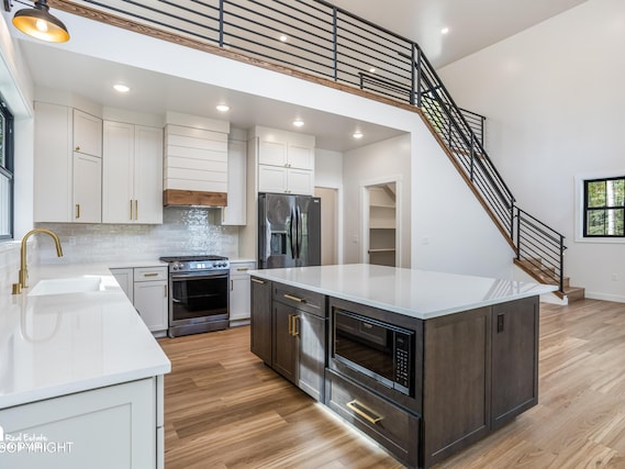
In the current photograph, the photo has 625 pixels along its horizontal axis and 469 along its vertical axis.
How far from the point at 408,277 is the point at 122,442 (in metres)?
2.25

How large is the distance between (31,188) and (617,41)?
27.8 ft

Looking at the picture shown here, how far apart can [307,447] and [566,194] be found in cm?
668

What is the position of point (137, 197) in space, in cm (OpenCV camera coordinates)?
(-210, -45, 424)

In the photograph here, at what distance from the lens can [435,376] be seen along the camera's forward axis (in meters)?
1.79

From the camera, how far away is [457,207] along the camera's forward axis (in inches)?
227

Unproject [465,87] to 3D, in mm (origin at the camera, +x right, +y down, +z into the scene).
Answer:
(3412, -3298, 8073)

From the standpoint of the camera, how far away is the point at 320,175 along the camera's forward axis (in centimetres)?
611

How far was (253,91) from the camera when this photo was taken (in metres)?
3.61

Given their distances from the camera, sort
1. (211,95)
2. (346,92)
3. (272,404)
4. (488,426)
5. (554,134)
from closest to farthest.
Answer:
(488,426) → (272,404) → (211,95) → (346,92) → (554,134)

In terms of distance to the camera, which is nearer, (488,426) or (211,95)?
(488,426)

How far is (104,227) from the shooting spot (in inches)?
167

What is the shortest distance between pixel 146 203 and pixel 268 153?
1705 millimetres

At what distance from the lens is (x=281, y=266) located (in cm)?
478

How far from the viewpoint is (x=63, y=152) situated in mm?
3582

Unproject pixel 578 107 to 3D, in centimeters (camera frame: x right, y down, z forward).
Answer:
(463, -222, 633)

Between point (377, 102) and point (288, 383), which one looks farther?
point (377, 102)

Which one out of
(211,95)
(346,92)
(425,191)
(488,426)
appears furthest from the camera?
(425,191)

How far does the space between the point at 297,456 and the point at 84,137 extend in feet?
12.3

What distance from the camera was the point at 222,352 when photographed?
361 cm

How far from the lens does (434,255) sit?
5.44 metres

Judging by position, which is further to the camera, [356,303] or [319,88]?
[319,88]

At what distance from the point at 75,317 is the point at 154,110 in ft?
11.1
